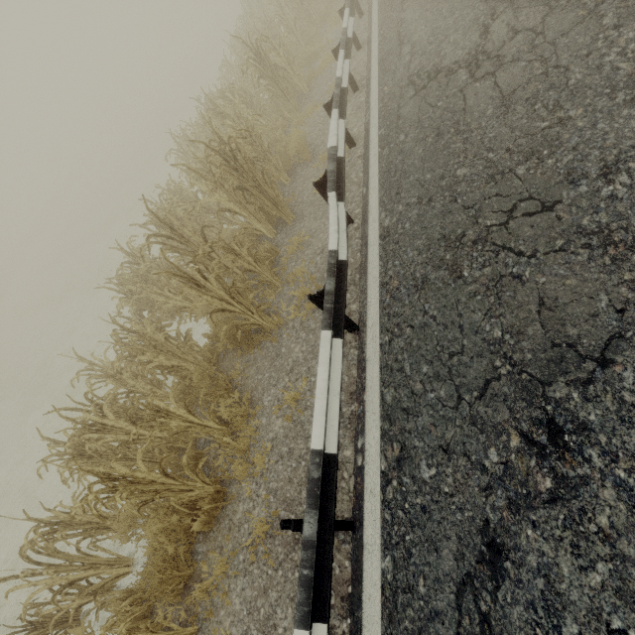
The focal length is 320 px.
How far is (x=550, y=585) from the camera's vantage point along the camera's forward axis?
1.90 meters

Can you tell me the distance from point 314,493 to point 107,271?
1760cm

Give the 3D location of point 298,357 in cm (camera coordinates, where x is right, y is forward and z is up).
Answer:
(-26, 434, -55)

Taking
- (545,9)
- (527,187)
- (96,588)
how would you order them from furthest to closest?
(96,588), (545,9), (527,187)

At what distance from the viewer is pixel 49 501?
8.14m

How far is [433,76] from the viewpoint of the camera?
5.09m

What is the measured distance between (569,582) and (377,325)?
2.40 meters

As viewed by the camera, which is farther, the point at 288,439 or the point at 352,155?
the point at 352,155

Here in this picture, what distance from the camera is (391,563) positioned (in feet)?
8.13

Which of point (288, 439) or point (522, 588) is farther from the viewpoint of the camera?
point (288, 439)

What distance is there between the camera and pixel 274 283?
5.30m

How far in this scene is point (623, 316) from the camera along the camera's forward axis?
7.38 feet

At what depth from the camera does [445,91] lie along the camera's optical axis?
471 centimetres

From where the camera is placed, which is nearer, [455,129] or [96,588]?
[455,129]

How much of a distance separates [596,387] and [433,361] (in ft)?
3.80

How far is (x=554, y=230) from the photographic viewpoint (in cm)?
282

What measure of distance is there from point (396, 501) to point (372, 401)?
89cm

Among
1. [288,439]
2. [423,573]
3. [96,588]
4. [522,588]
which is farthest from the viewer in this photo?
[96,588]

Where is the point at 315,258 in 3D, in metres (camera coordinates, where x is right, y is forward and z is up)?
(-0.04, 5.13, 0.95)

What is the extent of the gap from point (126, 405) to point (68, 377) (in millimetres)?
9011

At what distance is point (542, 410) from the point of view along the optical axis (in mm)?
2299

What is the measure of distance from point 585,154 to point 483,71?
2358 mm

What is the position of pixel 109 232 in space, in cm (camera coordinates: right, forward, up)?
(-1345, 2055, 549)
